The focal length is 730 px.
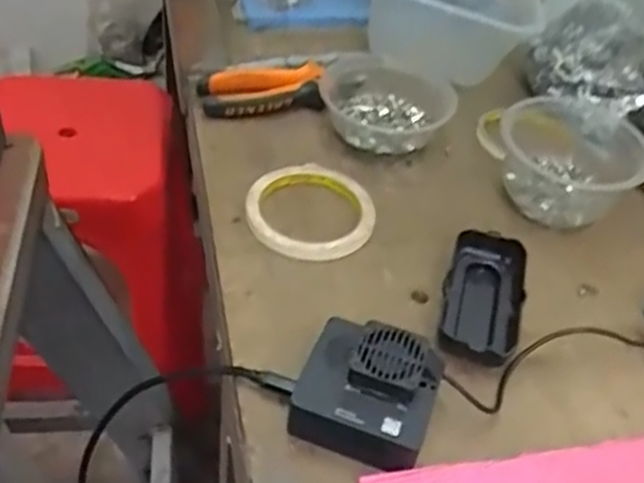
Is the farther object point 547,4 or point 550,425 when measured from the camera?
point 547,4

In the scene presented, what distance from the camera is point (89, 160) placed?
3.485 feet

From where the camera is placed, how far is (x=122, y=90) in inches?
41.06

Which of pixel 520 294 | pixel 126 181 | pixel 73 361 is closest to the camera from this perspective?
pixel 520 294

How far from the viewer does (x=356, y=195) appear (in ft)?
1.863

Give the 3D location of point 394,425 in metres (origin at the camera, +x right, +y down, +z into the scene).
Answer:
(0.040, 0.102, 0.404)

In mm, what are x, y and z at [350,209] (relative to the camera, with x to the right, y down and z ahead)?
(22, -25, 563)

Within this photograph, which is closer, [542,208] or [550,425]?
[550,425]

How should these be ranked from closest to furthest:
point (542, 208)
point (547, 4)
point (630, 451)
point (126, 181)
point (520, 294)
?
point (630, 451)
point (520, 294)
point (542, 208)
point (547, 4)
point (126, 181)

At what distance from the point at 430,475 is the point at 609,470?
10.5cm

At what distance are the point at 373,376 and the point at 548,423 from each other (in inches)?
4.85

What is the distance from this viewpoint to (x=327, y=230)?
547mm

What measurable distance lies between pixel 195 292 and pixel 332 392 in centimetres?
71.5

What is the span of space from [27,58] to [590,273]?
1.443m

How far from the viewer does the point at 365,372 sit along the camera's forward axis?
1.354 feet

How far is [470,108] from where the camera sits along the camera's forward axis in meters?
0.687

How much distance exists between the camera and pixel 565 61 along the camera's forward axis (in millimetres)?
669

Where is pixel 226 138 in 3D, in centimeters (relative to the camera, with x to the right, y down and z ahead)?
(-8.1, -8.7, 61.8)

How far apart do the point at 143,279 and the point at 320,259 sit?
59.9cm

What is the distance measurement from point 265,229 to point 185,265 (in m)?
0.558

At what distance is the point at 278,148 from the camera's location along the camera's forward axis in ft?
2.053

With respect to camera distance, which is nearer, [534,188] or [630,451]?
[630,451]

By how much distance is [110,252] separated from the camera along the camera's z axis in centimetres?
102.2
